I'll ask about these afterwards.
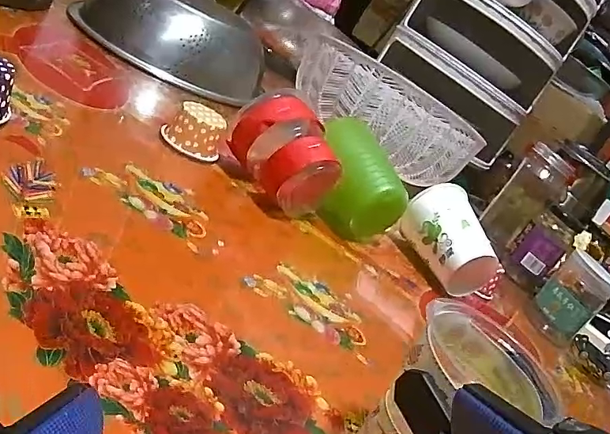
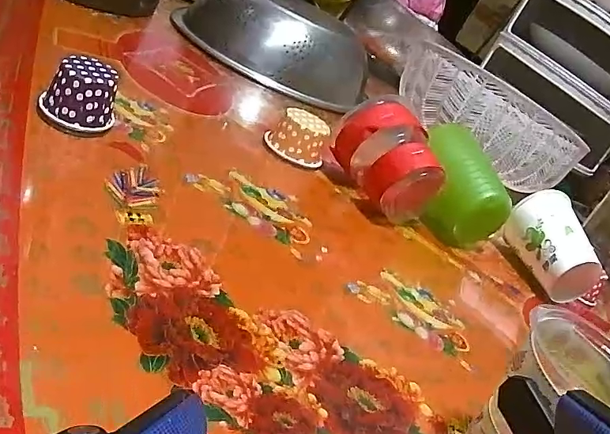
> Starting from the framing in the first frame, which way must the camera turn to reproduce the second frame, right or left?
left
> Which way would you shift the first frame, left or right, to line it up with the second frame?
right
